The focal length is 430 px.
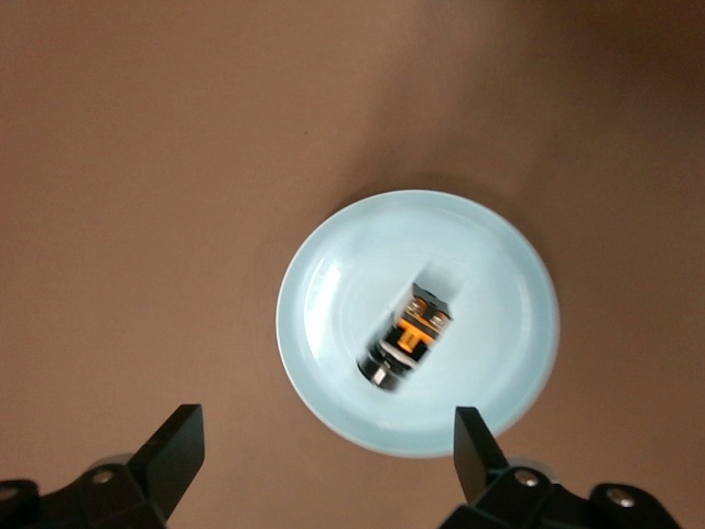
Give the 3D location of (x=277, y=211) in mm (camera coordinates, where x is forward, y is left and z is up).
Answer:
(297, 55, 40)

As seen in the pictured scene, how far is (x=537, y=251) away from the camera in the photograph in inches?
11.22

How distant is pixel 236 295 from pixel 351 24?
199mm

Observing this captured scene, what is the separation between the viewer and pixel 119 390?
337mm

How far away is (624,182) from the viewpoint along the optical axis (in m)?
0.271

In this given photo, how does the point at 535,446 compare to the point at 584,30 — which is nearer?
the point at 584,30

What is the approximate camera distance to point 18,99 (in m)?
0.299

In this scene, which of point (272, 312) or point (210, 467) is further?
point (210, 467)

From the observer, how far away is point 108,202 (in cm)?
30.7

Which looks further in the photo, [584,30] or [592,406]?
[592,406]

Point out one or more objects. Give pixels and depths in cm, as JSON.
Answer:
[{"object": "orange switch", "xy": [404, 336], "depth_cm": 26.6}]

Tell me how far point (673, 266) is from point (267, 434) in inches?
12.28

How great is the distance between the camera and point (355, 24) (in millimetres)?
268

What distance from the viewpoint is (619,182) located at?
0.890 feet

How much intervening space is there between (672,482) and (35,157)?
1.696ft

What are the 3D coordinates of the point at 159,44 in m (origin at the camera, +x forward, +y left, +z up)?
(0.282, 0.131, 0.150)

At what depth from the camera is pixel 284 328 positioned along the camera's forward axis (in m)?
0.299

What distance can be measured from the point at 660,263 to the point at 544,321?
8.5 centimetres
